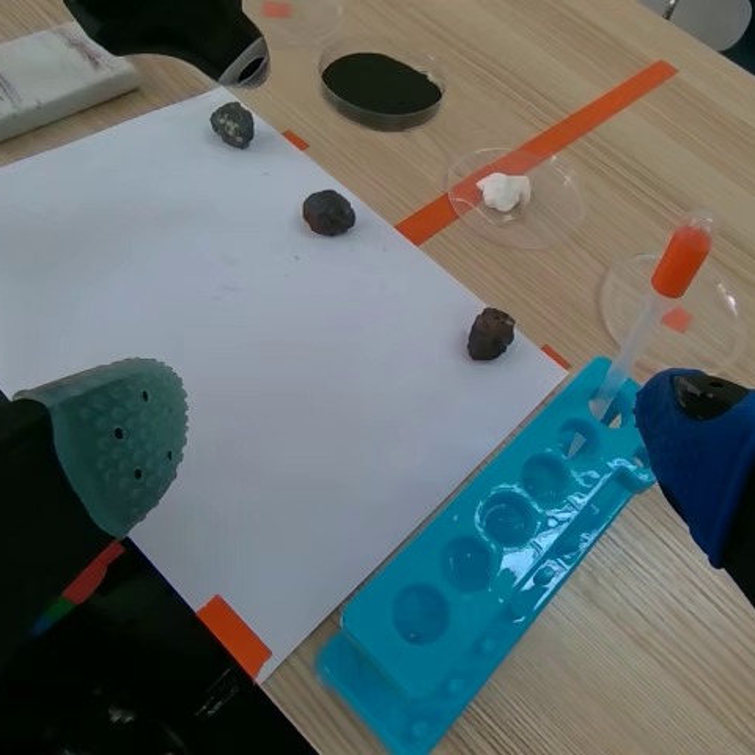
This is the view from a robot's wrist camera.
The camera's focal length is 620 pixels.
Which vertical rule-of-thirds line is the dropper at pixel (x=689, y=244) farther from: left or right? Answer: left
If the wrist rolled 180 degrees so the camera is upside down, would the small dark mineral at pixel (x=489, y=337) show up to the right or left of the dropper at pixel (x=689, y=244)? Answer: right
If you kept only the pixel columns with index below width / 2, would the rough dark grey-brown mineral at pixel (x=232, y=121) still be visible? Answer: yes
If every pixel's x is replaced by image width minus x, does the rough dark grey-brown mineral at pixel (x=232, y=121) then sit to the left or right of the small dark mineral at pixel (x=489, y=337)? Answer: right
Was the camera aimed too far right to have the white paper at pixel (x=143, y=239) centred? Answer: yes
